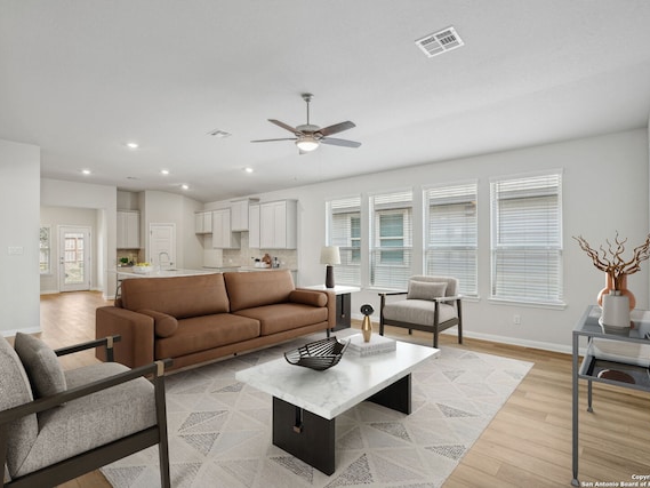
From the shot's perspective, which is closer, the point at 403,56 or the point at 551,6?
the point at 551,6

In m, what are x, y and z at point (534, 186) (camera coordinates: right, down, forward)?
(2.64, -0.72, 4.72)

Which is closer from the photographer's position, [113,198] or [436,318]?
[436,318]

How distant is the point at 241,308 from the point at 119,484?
2.47 metres

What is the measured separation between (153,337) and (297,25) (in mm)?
2607

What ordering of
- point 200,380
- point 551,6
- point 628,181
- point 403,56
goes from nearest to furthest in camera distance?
1. point 551,6
2. point 403,56
3. point 200,380
4. point 628,181

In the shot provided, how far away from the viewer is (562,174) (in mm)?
4475

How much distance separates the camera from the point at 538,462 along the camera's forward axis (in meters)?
2.21

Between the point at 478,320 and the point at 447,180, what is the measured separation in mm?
2049

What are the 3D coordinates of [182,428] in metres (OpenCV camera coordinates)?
(-0.99, 1.27, 2.51)

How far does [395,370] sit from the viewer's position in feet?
8.14

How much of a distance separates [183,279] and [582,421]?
3.71 meters

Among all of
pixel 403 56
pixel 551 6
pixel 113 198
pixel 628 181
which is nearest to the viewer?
pixel 551 6

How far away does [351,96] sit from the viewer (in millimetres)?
3452

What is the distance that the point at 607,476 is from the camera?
82.1 inches

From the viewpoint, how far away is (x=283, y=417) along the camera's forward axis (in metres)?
2.27

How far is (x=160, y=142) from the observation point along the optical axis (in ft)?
16.3

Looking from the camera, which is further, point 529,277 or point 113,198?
point 113,198

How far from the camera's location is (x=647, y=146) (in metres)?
3.96

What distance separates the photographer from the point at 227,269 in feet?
29.7

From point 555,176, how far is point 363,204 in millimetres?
2850

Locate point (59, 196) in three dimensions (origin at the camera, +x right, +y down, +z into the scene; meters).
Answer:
(-5.62, -1.02, 7.60)

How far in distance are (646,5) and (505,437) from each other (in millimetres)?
2772
